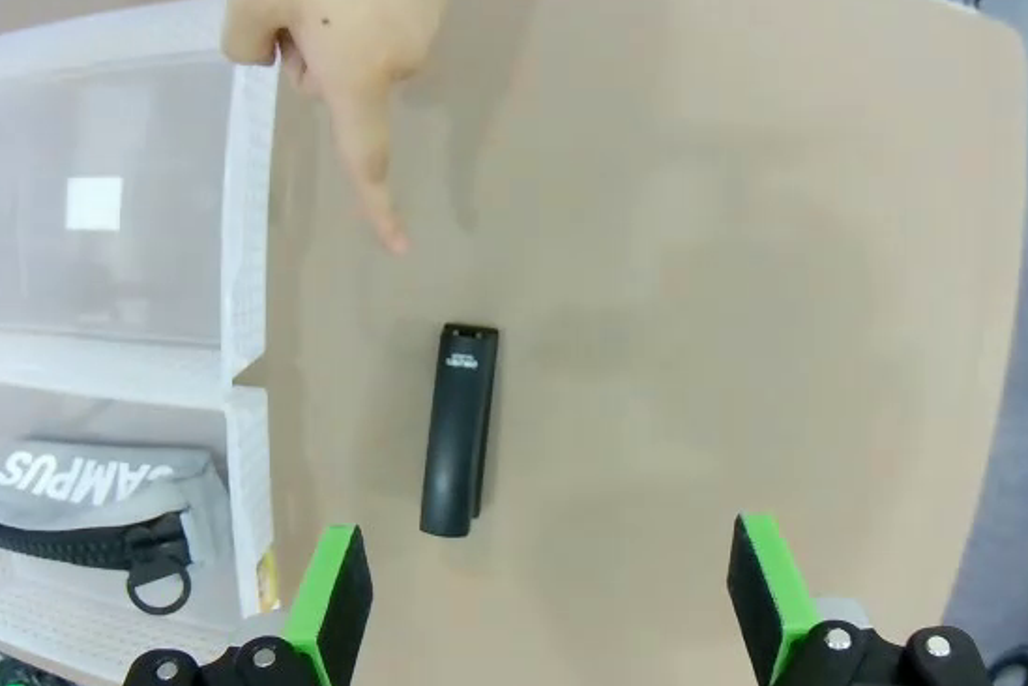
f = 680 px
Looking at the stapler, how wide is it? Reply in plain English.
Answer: About 3.1 cm across.
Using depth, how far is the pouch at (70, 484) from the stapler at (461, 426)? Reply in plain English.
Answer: Close to 27.7 cm.
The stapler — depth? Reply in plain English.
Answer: The stapler sits about 36.1 cm away.
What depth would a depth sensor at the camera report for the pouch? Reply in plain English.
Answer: That's 37.2 cm.
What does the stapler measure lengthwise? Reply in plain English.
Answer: I'd put the stapler at 11.7 cm.
